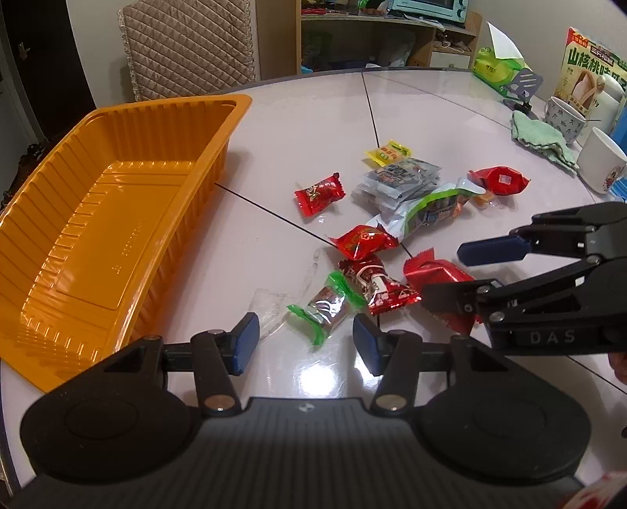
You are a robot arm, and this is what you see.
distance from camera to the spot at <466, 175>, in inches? 11.1 in, roughly.
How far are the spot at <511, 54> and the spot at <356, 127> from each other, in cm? Roughly 48.3 cm.
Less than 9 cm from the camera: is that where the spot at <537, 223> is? No
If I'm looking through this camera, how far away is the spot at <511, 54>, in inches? 16.2 in.
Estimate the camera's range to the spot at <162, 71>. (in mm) I'd say 750 mm.
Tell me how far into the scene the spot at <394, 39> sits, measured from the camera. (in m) Somewhere near 1.002 m.
